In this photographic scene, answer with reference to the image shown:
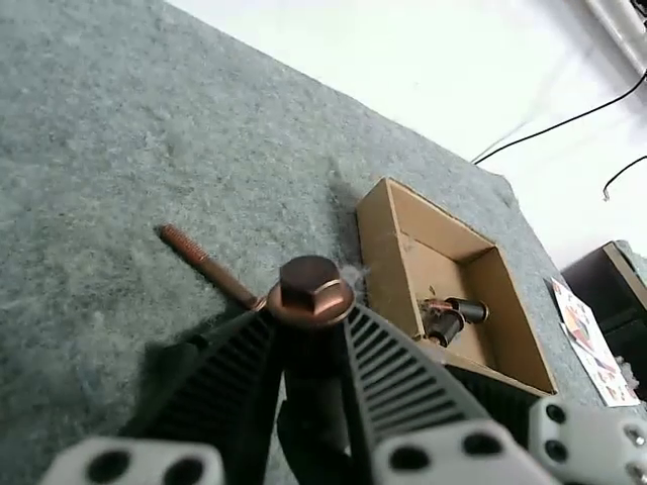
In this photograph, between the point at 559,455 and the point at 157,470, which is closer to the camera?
the point at 157,470

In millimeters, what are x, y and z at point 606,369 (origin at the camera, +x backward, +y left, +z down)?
(-519, -320, 145)

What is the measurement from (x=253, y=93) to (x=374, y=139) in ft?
0.510

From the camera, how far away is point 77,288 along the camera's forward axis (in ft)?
0.643

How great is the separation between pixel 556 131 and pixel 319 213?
53.1 centimetres

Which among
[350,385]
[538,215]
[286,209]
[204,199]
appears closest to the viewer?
[350,385]

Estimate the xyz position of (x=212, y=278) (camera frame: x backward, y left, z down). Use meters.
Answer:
(-0.243, 0.060, 0.020)

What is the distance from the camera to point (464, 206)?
0.542m

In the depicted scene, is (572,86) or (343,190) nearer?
(343,190)

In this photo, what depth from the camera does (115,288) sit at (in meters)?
0.207

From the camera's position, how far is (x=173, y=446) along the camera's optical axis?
7.5cm

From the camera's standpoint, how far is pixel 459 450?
0.242 feet

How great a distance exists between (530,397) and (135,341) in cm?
15.5

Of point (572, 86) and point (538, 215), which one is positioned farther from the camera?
point (538, 215)

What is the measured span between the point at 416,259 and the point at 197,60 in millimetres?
244

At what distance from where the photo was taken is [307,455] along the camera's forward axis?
0.414 feet

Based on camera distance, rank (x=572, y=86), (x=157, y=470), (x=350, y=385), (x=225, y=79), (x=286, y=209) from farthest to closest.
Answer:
(x=572, y=86) > (x=225, y=79) > (x=286, y=209) > (x=350, y=385) > (x=157, y=470)

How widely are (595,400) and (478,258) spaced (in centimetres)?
18.6

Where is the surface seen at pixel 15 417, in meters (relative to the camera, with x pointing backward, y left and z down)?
(-0.157, 0.107, 0.061)

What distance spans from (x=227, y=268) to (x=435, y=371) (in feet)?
0.582

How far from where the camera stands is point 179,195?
266 mm

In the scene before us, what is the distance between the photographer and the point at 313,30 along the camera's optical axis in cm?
45.9

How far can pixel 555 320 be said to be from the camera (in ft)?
1.666
